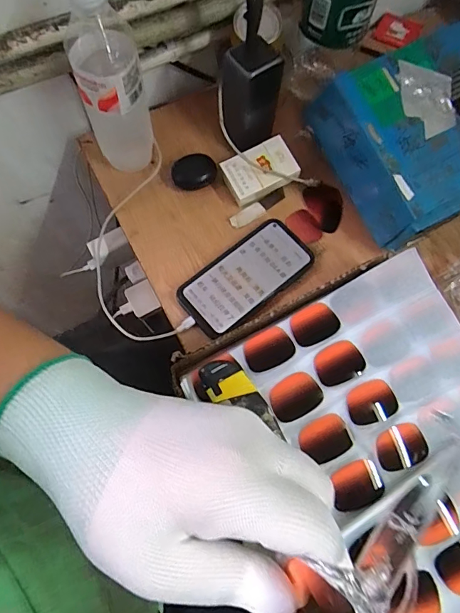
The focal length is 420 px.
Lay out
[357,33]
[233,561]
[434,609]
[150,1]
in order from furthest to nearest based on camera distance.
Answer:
[357,33] → [150,1] → [434,609] → [233,561]

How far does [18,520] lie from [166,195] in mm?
406

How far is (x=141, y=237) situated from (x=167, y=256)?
42 millimetres

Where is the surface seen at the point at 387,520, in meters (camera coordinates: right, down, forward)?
(0.134, 0.182, 0.353)

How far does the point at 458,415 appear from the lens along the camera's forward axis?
1.298 ft

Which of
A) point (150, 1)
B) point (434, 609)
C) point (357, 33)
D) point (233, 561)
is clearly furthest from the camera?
point (357, 33)

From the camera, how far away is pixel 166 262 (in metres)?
0.52

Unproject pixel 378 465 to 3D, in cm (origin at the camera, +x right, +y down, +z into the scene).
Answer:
(13.5, 14.4, 37.7)

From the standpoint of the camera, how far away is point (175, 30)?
1.660 ft

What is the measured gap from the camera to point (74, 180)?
65.1 centimetres

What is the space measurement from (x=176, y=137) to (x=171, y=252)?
184 mm

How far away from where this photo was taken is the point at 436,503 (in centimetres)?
36.5

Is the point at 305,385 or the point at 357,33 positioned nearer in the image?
the point at 305,385

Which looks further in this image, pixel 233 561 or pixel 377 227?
pixel 377 227

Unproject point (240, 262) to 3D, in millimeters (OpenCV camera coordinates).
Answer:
(13, -54, 510)

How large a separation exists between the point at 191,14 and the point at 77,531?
550 millimetres

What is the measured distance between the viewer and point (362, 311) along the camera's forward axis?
0.42m

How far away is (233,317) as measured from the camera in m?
0.48

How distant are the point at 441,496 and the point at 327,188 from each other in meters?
0.38

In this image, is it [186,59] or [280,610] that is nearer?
[280,610]

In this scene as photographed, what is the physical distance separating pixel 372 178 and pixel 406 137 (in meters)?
0.05

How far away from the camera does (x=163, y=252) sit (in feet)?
1.72

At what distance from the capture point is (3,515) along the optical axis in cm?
23.3
